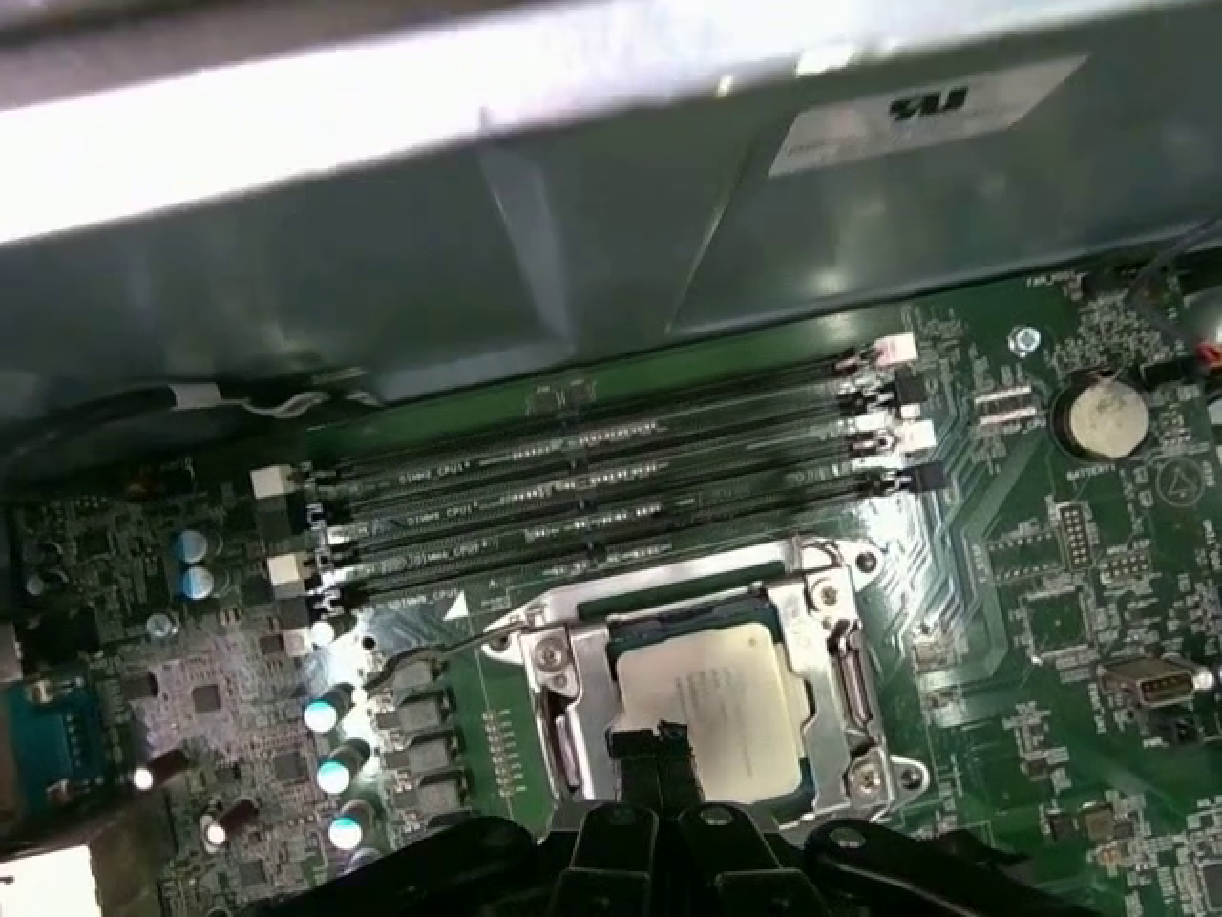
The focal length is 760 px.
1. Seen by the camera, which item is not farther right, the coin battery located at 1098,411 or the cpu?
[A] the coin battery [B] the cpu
B
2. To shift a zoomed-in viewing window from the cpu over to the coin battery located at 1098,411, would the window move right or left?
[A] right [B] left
A
